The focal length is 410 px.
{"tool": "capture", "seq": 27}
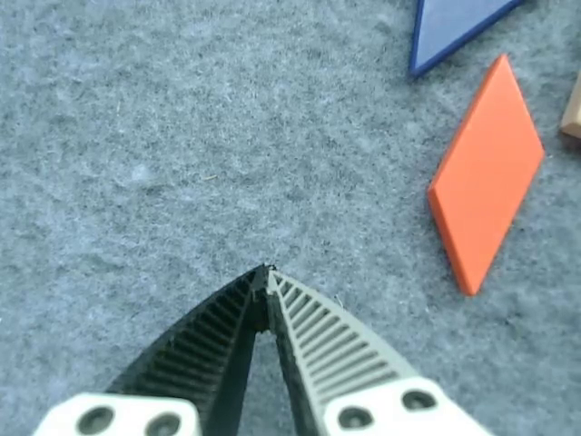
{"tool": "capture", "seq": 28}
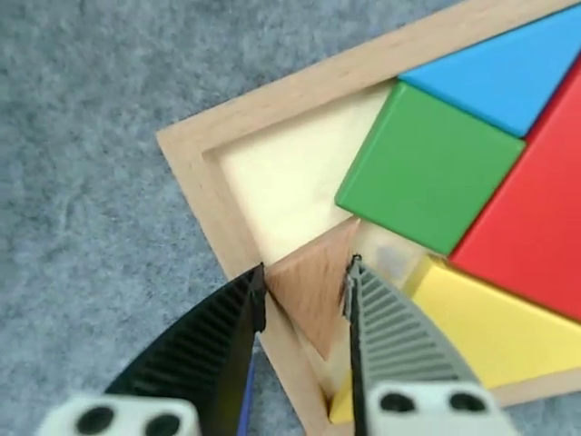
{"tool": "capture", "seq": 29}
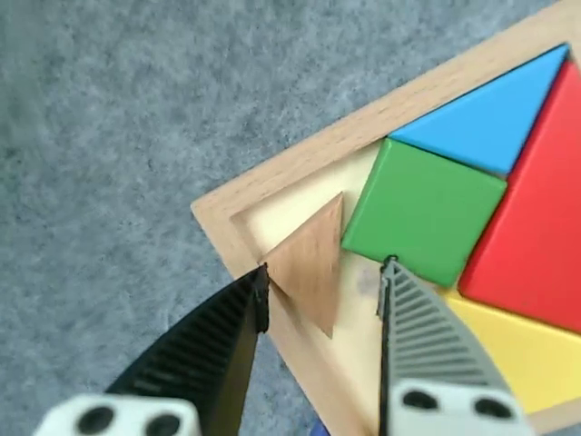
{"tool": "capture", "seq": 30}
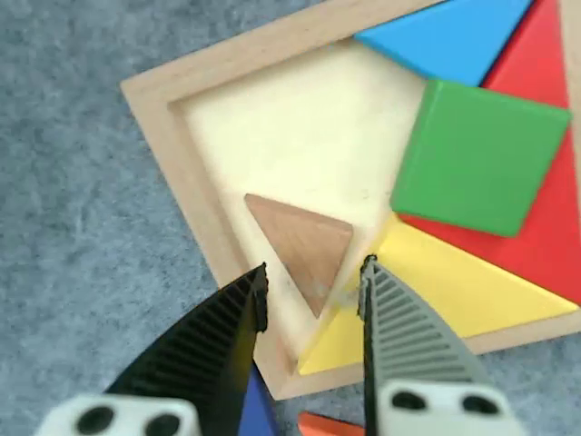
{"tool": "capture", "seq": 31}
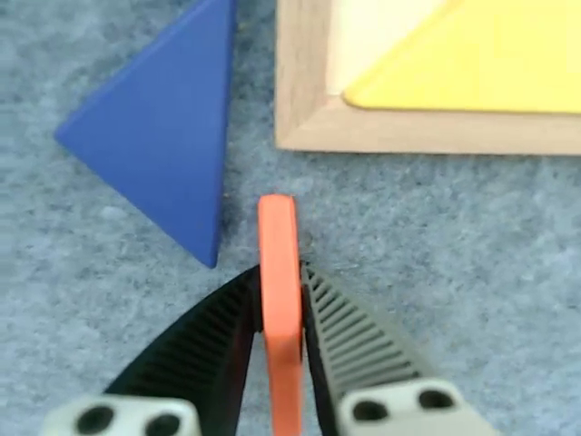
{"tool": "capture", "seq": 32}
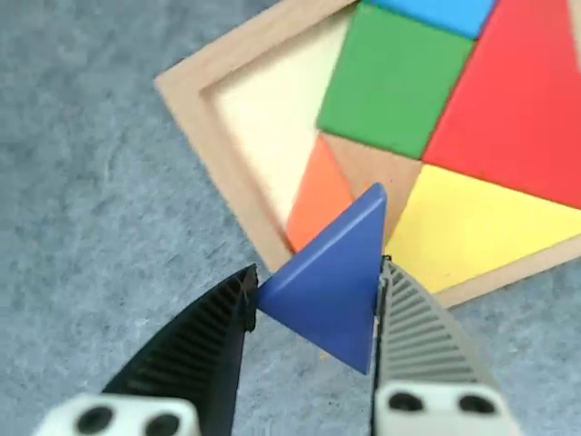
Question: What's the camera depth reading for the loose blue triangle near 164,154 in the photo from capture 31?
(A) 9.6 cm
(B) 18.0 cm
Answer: A

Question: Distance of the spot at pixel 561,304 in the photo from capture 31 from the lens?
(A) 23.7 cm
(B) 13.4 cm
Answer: B

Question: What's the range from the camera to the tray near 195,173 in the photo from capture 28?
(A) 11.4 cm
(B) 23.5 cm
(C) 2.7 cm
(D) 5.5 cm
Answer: A

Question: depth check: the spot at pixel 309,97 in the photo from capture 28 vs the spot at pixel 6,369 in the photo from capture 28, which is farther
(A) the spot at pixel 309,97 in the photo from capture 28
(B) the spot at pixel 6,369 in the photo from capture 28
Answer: B

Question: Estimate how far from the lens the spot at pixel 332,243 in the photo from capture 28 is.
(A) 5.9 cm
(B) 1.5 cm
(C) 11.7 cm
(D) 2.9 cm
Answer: C

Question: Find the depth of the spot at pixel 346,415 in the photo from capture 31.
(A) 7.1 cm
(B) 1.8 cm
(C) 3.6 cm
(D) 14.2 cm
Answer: A

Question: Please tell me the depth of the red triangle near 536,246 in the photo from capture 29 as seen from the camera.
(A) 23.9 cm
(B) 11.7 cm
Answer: B

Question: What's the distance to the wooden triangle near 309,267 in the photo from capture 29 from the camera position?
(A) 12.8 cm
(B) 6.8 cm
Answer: A

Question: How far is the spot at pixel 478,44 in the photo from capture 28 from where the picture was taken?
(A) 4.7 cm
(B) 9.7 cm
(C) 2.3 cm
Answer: B

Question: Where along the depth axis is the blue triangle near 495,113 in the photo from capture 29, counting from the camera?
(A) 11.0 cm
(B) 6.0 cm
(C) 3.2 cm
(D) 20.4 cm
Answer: A

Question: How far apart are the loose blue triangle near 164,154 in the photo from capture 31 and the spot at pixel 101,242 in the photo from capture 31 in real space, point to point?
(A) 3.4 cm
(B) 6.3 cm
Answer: A

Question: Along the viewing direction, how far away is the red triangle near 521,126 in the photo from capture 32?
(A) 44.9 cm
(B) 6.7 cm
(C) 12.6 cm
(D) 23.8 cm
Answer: C

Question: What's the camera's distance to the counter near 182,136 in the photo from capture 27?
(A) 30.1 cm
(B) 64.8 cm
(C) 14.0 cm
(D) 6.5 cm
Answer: C

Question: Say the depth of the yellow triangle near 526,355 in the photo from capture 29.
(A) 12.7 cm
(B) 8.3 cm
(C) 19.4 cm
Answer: A

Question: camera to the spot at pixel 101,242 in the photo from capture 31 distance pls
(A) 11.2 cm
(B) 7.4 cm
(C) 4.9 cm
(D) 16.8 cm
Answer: A

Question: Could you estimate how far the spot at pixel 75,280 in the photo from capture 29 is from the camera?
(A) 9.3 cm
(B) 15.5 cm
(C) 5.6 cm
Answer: B

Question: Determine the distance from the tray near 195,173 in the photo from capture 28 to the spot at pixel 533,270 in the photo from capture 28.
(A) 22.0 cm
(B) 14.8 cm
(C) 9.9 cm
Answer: C

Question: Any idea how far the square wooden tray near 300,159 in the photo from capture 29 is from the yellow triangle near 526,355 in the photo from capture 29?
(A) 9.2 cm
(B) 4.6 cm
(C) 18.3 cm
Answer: A

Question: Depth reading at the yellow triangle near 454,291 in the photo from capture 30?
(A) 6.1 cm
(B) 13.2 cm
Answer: B

